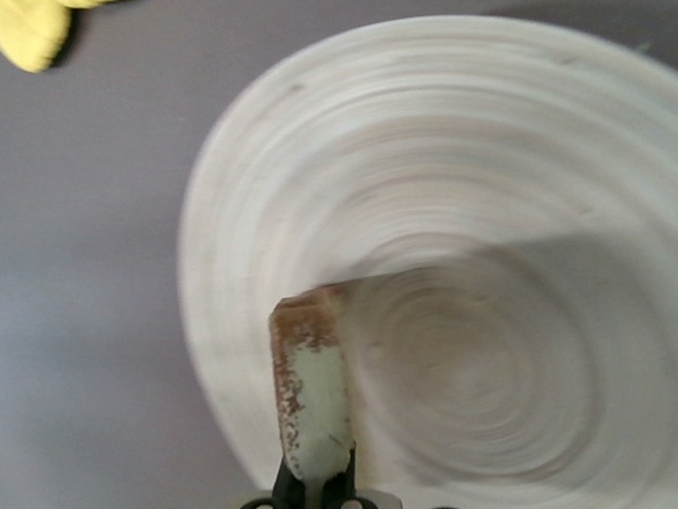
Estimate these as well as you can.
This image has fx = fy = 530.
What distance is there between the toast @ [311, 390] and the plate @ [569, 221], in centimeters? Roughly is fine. about 12 cm
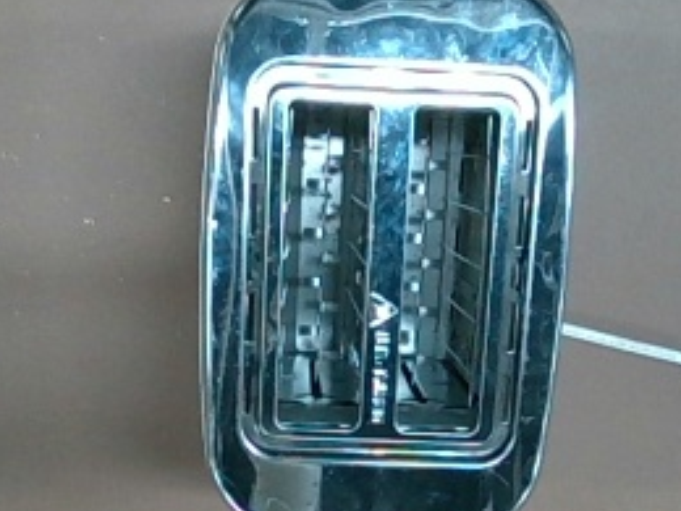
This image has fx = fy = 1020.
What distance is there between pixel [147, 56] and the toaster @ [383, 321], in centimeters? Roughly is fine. about 24 cm
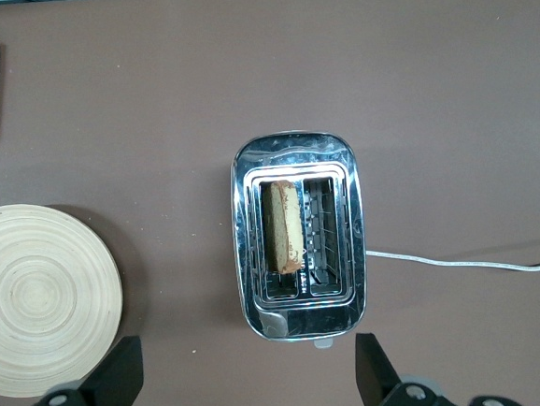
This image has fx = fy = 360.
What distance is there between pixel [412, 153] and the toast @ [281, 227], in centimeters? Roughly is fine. about 32 cm
